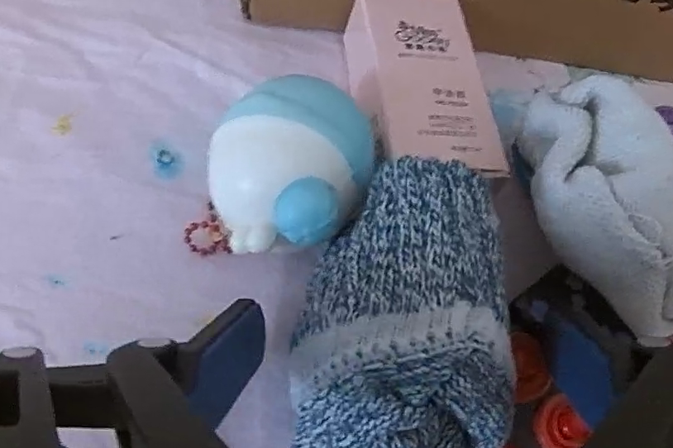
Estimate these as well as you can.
A horizontal scan of the image sees the blue-and-white ball-shaped toy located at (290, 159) before the blue knitted roll. At which edge, left or right, does the scan finish?
A. right
B. left
-> A
To make the blue-and-white ball-shaped toy's bounding box enclose the blue knitted roll as well, do you extend it on the left or right side?
A. left
B. right
-> B
